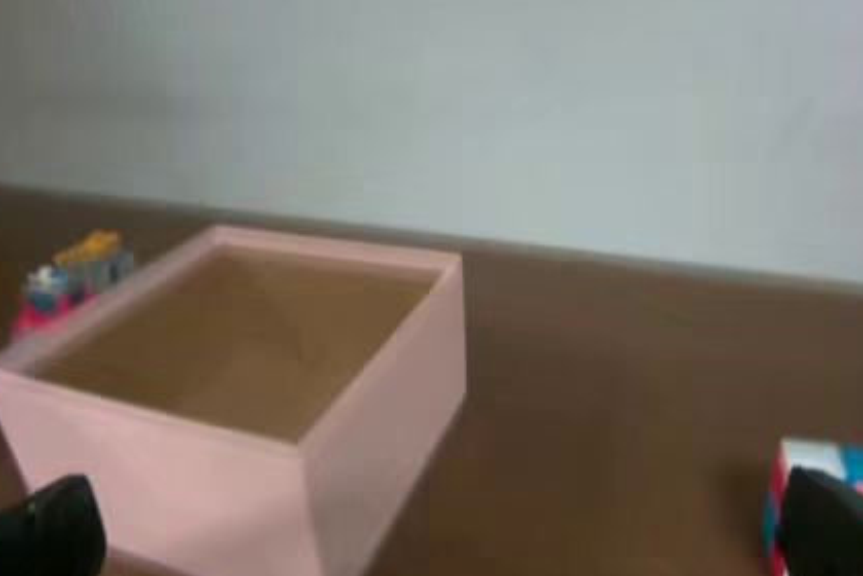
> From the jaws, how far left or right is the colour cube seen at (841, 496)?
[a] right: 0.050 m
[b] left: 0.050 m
[a]
